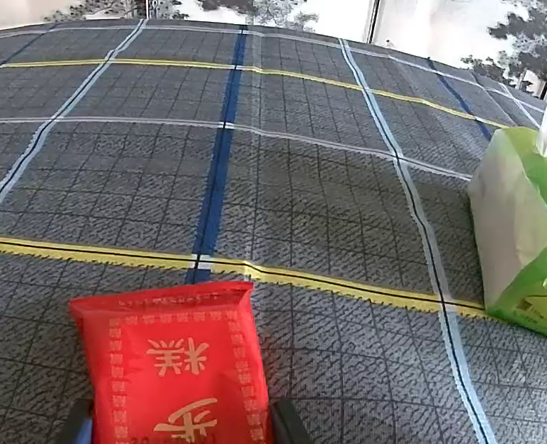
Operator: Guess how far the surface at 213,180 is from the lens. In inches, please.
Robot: 8.2 in.
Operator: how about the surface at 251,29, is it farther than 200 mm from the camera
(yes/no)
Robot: Yes.
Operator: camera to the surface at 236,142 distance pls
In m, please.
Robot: 0.239 m.
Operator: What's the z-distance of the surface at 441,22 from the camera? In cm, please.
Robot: 89.5 cm.
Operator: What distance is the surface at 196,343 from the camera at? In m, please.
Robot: 0.121 m.
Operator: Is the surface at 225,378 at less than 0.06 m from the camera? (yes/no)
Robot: No.
